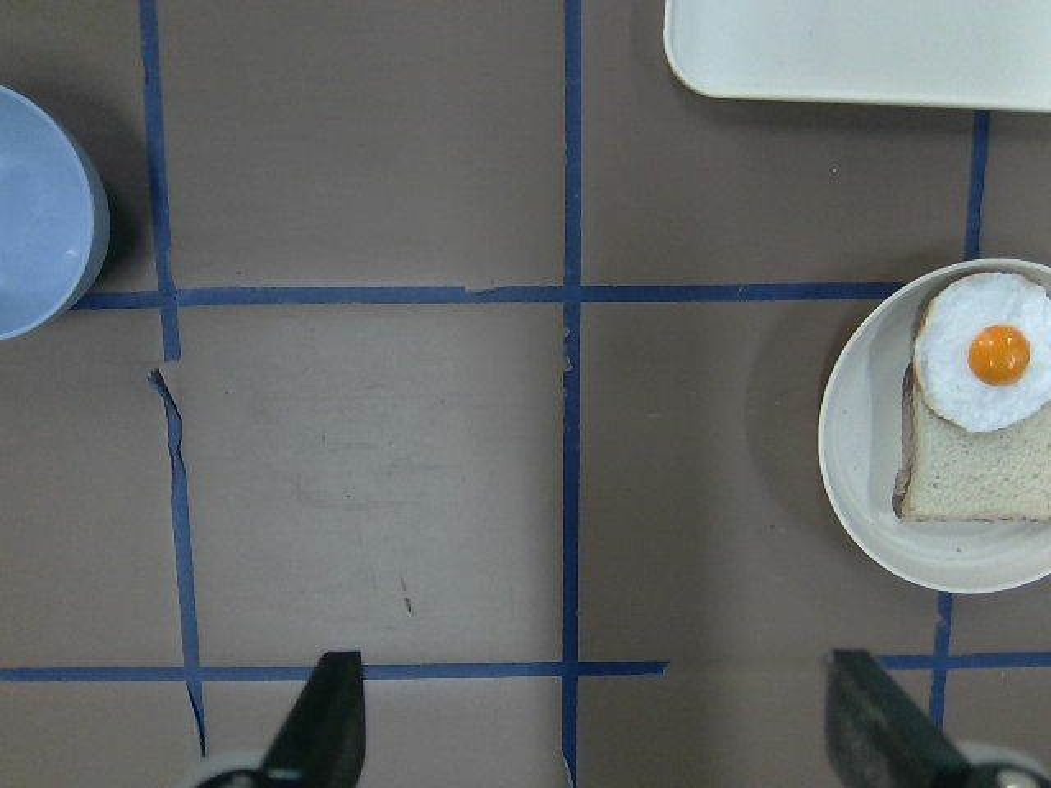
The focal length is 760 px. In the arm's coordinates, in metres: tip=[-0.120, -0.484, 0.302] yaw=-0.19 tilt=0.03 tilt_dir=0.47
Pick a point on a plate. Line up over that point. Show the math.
Plate: pixel (946, 557)
Spot straight below the gripper: (541, 443)
Error right in the picture ≈ 0.250 m
Error up in the picture ≈ -0.076 m
Picture right, in the arm's axes = (cos(yaw), sin(yaw)) = (cos(-0.19), sin(-0.19)) = (0.982, -0.189)
Picture up, in the arm's axes = (-sin(yaw), cos(yaw)) = (0.189, 0.982)
Move = error right · picture right + error up · picture up = 0.250 · (0.982, -0.189) + (-0.076) · (0.189, 0.982) = (0.231, -0.122) m
New position = tip + move = (-0.120, -0.484) + (0.231, -0.122) = (0.111, -0.606) m
Length of the move = √(0.231² + (-0.122)²) = 0.261 m
Lined up already (within 0.02 m)? 0.261 ≥ 0.02, so no
